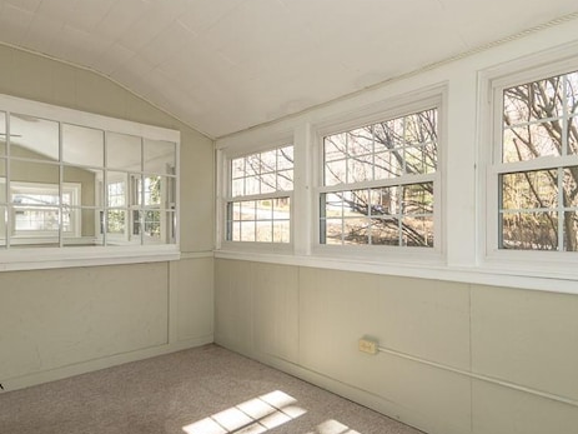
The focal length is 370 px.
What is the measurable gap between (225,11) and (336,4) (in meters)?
0.69

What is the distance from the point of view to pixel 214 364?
331cm

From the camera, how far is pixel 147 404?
2.54 m

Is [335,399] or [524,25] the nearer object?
[524,25]

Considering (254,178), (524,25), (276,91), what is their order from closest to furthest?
(524,25) → (276,91) → (254,178)

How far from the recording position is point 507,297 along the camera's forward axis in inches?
81.1

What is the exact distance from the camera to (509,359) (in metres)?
2.05

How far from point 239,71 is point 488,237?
79.1 inches

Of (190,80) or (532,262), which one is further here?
(190,80)

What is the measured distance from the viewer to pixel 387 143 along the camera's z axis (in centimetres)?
266

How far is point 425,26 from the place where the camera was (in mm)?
2083

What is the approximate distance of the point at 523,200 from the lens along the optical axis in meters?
2.11

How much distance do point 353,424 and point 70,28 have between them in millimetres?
3251

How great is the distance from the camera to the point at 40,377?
2796 mm

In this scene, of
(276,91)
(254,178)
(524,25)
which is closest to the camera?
(524,25)

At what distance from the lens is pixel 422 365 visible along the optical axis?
7.74ft

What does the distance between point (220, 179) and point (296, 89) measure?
1.50m

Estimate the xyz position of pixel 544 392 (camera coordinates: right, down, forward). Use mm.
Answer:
(1233, 846, 1949)

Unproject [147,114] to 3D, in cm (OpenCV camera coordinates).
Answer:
(-136, -98, 346)

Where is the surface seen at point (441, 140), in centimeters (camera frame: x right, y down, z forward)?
(92, -47, 235)

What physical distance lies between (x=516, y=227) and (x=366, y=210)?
92cm

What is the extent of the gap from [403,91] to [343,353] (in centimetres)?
184

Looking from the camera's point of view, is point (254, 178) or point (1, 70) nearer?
point (1, 70)
